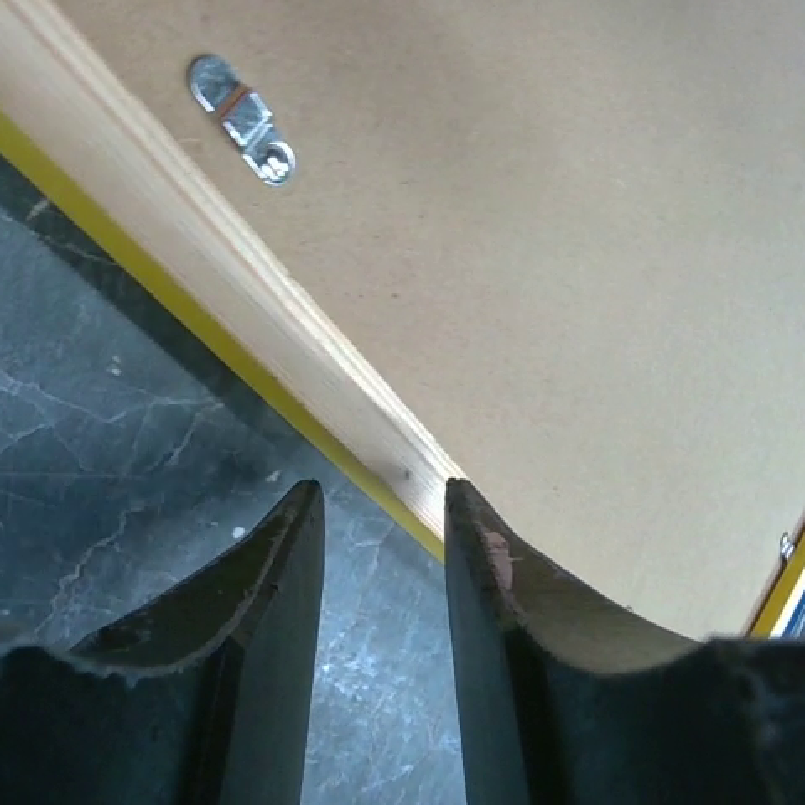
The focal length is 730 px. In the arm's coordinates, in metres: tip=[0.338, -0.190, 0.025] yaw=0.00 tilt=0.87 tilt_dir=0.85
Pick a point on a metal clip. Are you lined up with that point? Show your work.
Metal clip: at (228, 99)
Spot straight below the gripper: (380, 495)
Offset right in the picture ≈ -0.026 m
Offset up in the picture ≈ 0.075 m
Picture right, in the arm's axes = (cos(yaw), sin(yaw)) = (cos(0.00), sin(0.00)) = (1.000, 0.000)
Picture up, in the arm's axes = (-sin(yaw), cos(yaw)) = (0.000, 1.000)
Move = offset right × picture right + offset up × picture up = -0.026 × (1.000, 0.000) + 0.075 × (0.000, 1.000) = (-0.026, 0.075) m
New position = tip + move = (0.338, -0.190) + (-0.026, 0.075) = (0.312, -0.115) m
Length of the move = √((-0.026)² + 0.075²) = 0.079 m
Lined up (within 0.02 m)? 0.079 ≥ 0.02, so no
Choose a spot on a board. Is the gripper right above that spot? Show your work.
Board: at (584, 280)
Spot straight below the gripper: (380, 495)
Offset right in the picture ≈ 0.077 m
Offset up in the picture ≈ 0.038 m
Picture right, in the arm's axes = (cos(yaw), sin(yaw)) = (cos(0.00), sin(0.00)) = (1.000, 0.000)
Picture up, in the arm's axes = (-sin(yaw), cos(yaw)) = (0.000, 1.000)
Move = offset right × picture right + offset up × picture up = 0.077 × (1.000, 0.000) + 0.038 × (0.000, 1.000) = (0.077, 0.038) m
New position = tip + move = (0.338, -0.190) + (0.077, 0.038) = (0.415, -0.152) m
Length of the move = √(0.077² + 0.038²) = 0.086 m
Lined up (within 0.02 m)? 0.086 ≥ 0.02, so no
